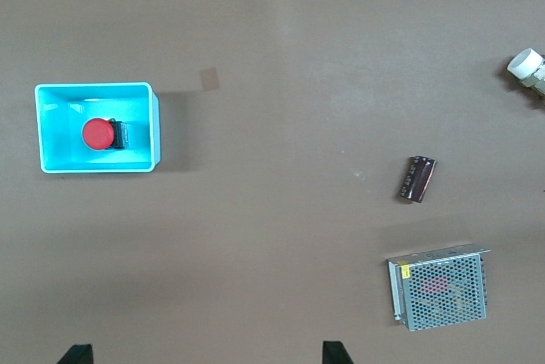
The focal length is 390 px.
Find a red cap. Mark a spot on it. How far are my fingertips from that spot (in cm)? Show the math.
Where the fingertips would meet: at (210, 351), depth ≈ 16.4 cm
Red cap: at (97, 130), depth ≈ 47.0 cm
Forward = object depth − fingertip depth = 47.0 − 16.4 = 30.6 cm
Right of the fingertips ≈ -15.7 cm
Down from the fingertips ≈ -15.3 cm
Distance = √(forward² + right² + down²) = √(30.6² + (-15.7)² + (-15.3)²) = 37.6 cm
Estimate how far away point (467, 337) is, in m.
0.58
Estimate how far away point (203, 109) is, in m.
0.54
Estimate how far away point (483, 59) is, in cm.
52.3
